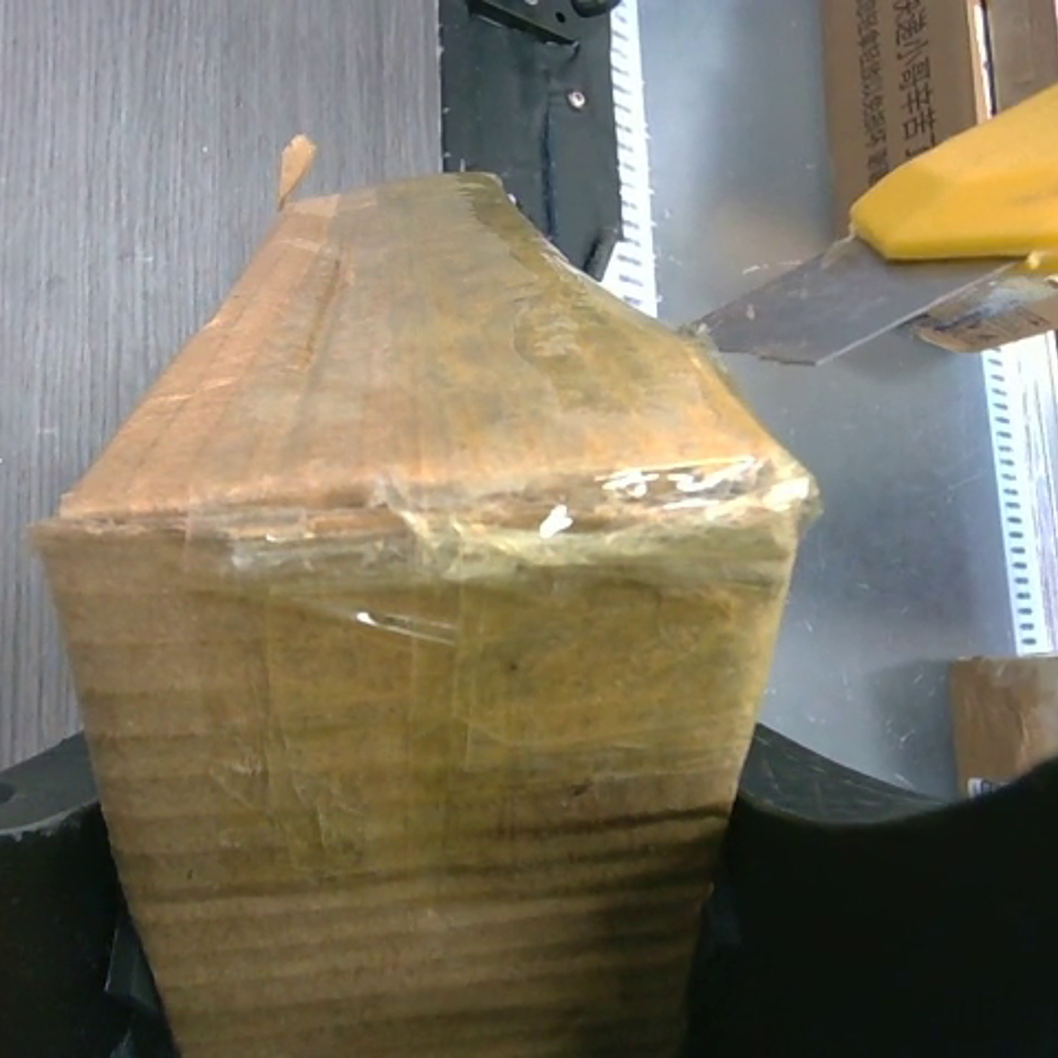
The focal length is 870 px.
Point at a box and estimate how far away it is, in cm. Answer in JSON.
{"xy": [417, 574], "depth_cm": 5.8}
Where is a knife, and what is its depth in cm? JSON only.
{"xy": [1050, 188], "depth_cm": 6.2}
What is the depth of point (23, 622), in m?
0.276
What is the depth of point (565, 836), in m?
0.069
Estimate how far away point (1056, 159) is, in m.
0.062
